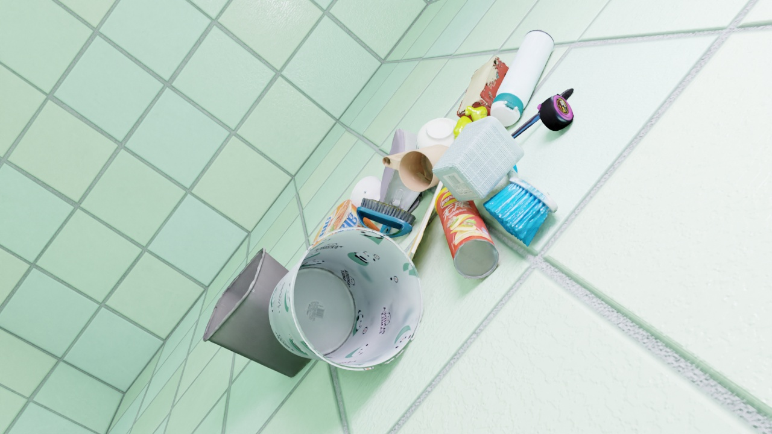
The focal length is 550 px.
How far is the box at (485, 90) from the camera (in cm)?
126.3
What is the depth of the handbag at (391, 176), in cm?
132.4
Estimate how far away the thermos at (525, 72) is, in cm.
113.6
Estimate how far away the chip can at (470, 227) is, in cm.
92.1
